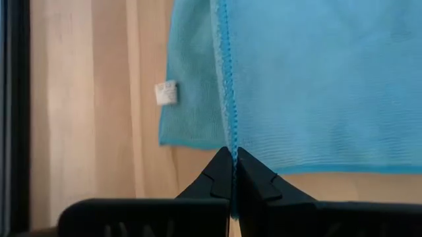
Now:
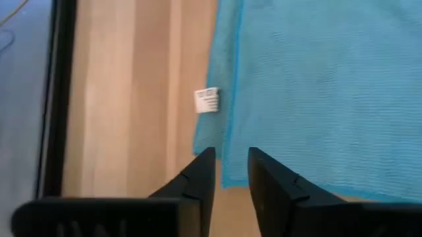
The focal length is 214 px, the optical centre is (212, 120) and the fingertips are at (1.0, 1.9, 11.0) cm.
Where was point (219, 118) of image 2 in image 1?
[179, 109]
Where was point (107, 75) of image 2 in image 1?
[68, 75]
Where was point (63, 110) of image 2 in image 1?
[25, 114]
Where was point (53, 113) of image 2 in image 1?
[13, 117]
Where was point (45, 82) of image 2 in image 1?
[2, 86]
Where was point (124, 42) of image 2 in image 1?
[83, 41]
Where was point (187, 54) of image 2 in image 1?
[146, 50]
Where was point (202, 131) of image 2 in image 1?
[165, 122]
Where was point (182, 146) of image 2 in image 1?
[147, 138]
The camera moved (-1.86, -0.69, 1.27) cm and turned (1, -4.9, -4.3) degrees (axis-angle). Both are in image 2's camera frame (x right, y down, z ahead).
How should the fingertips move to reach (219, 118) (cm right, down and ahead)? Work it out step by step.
Match in image 1: (179, 109)
Lens distortion: small
Without the rotation = (179, 109) rotated by (-1, 4.9, 4.3) degrees = (198, 111)
Disparity in x = 198 − 219 = -21 px
Pixels from centre = 198 − 212 = -14 px
Depth = (focal length × move right − pixels from centre × move ahead) / disparity = (214 × (-1.86) − (-14) × 1.27) / (-21) = (-398.04 − (-17.78)) / (-21) = -380.26 / (-21) = 18.1 cm
Right of the camera = (x − centre x) × depth / focal length = (219 − 212) × 18.1 / 214 = 0.6 cm
Down from the camera = (y − centre y) × depth / focal length = (118 − 120) × 18.1 / 214 = -0.2 cm
Offset = (right, down, depth) − fingertips = (0.6, -0.2, 18.1) − (1.0, 1.9, 11.0) = (-0.4, -2.1, 7.1) cm
If I closed now, would that point be between the fingertips? no
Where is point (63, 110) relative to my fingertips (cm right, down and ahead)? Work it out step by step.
Match in image 1: (25, 114)
Lens distortion: small
Without the rotation = (25, 114) rotated by (-1, 4.9, 4.3) degrees = (56, 106)
Disparity in x = 56 − 63 = -7 px, too small to triangulate
Estimated depth ≈ 25.5 cm
Right of the camera ≈ -18.0 cm
Down from the camera ≈ -1.2 cm
Offset = (right, down, depth) − fingertips = (-18.0, -1.2, 25.5) − (1.0, 1.9, 11.0) = (-19.0, -3.1, 14.5) cm
If I closed now, would that point be between the fingertips? no
